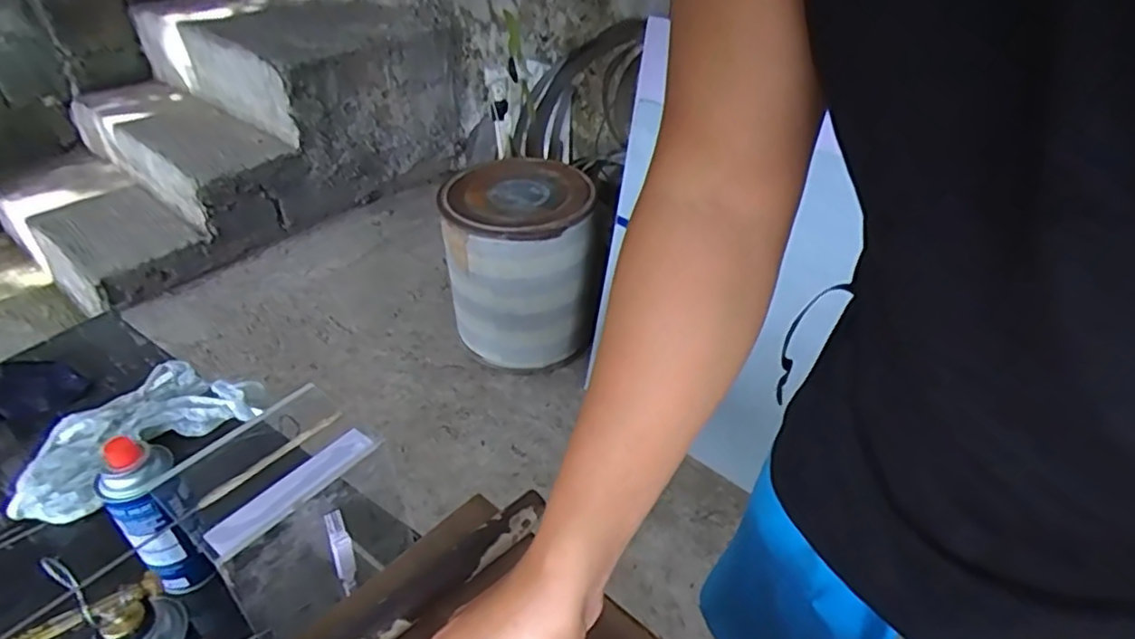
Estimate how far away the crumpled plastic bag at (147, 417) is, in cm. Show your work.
Endpoints: (11, 519), (247, 381)
Physical size ≈ 35.0 cm
Size in pixels = √((247 − 11)² + (519 − 381)²) = 273 px
Focal length ≈ 660 px
Distance from the camera = focal length × physical size ÷ size in pixels = 660 × 35.0 ÷ 273 = 84.6 cm
